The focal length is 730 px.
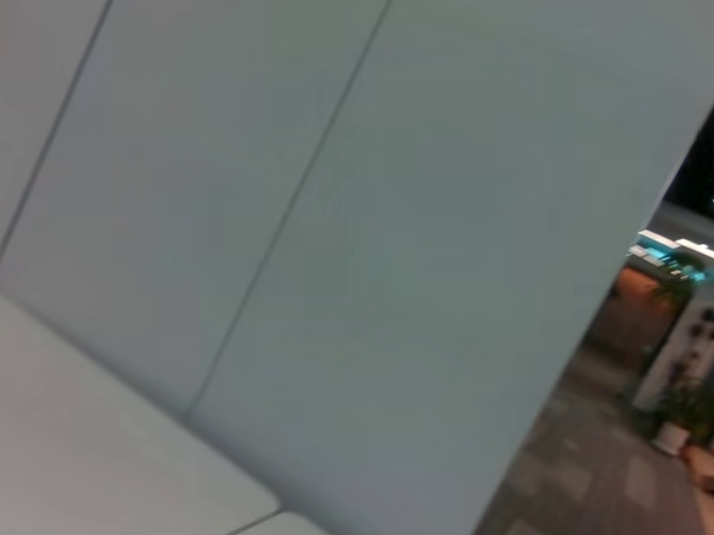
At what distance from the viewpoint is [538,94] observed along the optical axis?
30.86 inches

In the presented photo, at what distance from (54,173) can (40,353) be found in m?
0.248

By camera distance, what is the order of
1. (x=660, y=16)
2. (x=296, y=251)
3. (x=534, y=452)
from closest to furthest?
(x=660, y=16) → (x=296, y=251) → (x=534, y=452)

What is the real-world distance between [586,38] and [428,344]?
363mm

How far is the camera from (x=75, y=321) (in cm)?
101.1

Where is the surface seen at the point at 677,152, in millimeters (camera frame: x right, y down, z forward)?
(315, -113, 740)

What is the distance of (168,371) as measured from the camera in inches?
37.80

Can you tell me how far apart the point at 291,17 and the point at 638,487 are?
14.184 feet

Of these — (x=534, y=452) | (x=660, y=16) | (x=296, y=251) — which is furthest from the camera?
(x=534, y=452)

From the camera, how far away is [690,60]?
733 millimetres

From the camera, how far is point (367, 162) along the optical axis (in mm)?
854

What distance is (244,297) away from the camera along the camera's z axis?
3.006 ft

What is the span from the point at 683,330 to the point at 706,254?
682mm

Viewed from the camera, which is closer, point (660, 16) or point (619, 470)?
point (660, 16)

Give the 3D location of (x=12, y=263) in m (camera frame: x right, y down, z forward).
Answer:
(-0.485, -0.005, 1.039)

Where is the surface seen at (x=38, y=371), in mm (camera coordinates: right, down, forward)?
(-389, 127, 897)

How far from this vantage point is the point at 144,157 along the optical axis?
0.965 metres

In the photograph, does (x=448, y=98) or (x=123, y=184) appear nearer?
(x=448, y=98)

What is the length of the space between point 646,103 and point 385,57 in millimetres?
284

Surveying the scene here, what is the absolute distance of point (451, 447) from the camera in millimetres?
825

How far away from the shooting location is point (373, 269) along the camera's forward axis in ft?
2.802

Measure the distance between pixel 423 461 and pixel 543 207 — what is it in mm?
314

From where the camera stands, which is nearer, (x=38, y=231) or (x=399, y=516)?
(x=399, y=516)
